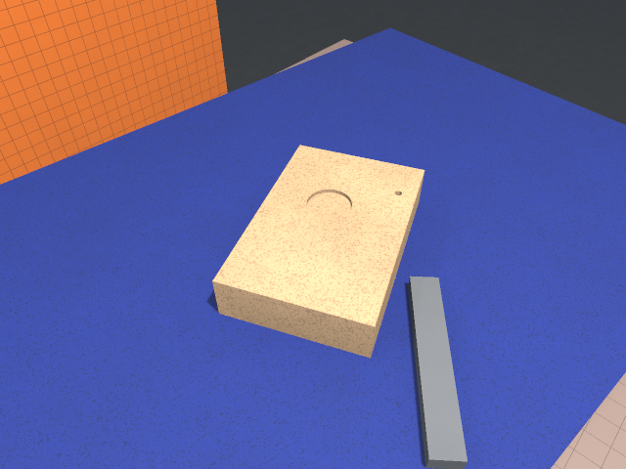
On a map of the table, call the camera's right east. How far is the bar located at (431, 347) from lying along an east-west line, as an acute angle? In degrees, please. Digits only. 87
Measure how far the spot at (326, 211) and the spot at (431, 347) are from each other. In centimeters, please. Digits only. 12
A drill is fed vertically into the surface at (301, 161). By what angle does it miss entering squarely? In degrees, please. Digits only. 0
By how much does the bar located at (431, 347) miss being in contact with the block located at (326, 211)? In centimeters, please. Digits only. 1
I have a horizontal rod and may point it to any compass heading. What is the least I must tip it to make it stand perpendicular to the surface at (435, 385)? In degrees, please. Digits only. 90
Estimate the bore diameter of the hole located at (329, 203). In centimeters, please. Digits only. 3
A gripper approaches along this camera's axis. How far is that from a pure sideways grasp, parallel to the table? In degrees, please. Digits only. 44
